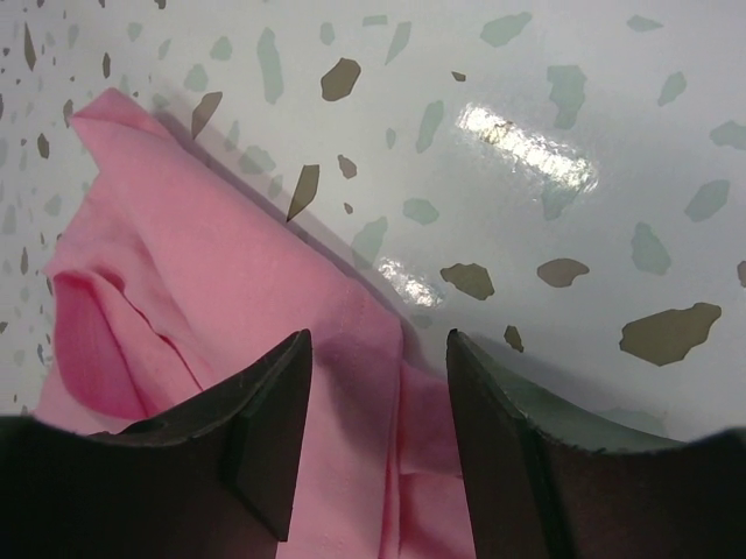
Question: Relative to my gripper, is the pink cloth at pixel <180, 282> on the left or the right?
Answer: Left

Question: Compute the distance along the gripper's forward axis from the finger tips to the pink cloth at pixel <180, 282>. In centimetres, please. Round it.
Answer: 4 centimetres

